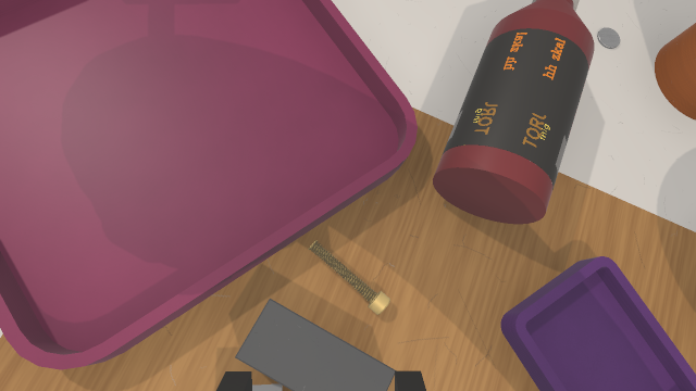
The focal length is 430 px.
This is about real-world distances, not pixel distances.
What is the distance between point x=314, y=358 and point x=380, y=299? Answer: 5 cm
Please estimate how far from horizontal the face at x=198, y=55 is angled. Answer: 0 degrees
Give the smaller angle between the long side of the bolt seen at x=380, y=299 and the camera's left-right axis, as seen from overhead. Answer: 40 degrees
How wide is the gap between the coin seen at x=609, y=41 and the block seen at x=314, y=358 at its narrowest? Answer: 30 cm
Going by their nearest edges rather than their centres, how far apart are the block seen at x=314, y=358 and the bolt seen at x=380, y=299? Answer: 2 cm
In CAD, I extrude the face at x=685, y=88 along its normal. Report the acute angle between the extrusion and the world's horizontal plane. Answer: 0 degrees
